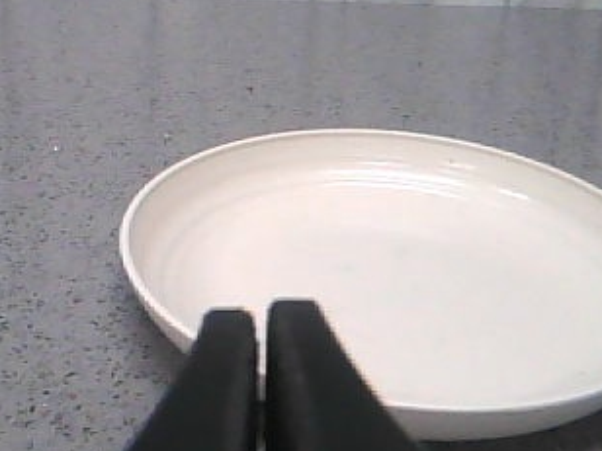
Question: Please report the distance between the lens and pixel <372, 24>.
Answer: 71.1 cm

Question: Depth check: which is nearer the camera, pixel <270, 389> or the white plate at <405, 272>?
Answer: pixel <270, 389>

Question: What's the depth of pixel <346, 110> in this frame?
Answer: 54.9 cm

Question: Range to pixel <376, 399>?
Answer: 9.6 cm

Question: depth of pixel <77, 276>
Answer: 37.1 cm

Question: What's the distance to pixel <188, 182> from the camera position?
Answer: 39.4 cm

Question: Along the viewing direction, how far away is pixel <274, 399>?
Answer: 10.0 cm

